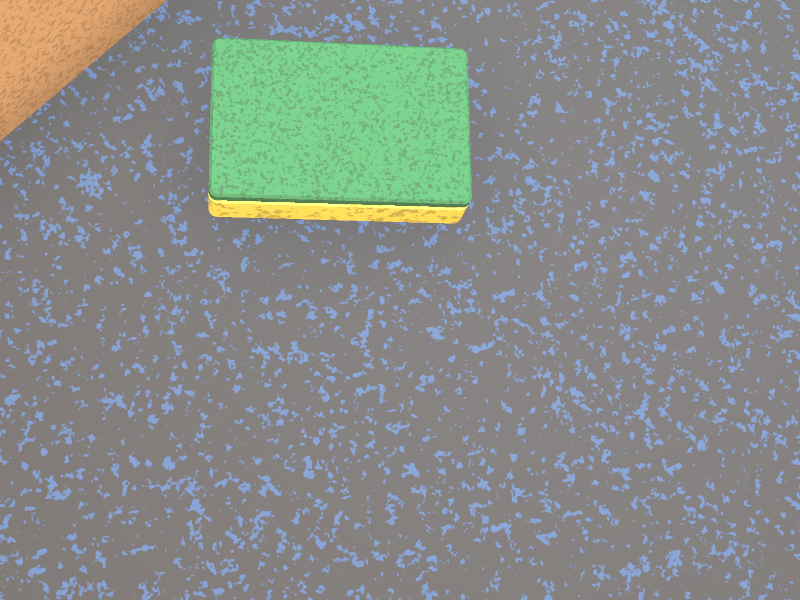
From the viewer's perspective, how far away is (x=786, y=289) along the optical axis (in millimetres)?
560

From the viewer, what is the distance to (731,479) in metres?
0.536

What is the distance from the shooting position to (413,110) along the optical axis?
0.531 meters

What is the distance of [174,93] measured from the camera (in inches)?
21.57

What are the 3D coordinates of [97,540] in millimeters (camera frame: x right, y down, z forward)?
(-108, 86, 499)

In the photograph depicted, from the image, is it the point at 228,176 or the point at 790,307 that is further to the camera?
the point at 790,307

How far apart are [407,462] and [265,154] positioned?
0.414ft

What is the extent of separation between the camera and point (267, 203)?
0.522 metres

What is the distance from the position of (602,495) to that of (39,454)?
8.23 inches

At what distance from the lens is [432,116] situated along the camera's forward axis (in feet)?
1.744

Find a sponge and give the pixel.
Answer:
[339, 131]

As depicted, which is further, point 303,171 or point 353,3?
point 353,3

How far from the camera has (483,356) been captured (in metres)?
0.536

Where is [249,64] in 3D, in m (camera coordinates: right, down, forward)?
(-0.057, -0.089, 0.527)

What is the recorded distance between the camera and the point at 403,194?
0.522 metres

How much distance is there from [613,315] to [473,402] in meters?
0.067

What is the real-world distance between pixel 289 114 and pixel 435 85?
0.058 meters

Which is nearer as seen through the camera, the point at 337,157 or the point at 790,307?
the point at 337,157
